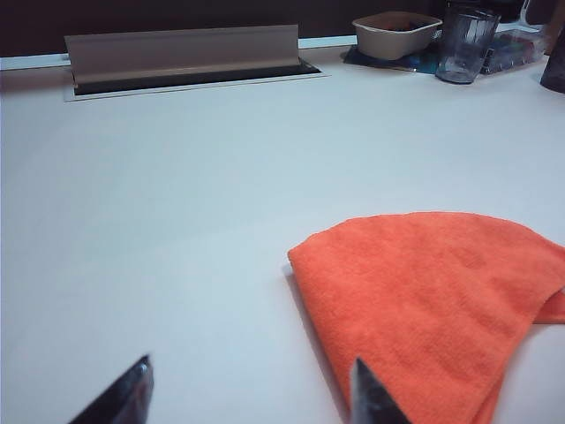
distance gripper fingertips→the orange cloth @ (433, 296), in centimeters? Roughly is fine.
18 centimetres
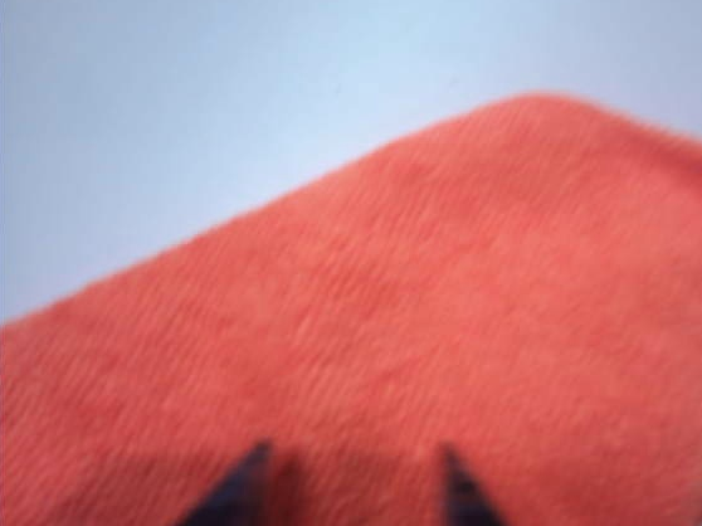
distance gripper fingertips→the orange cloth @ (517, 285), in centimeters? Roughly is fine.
5 centimetres
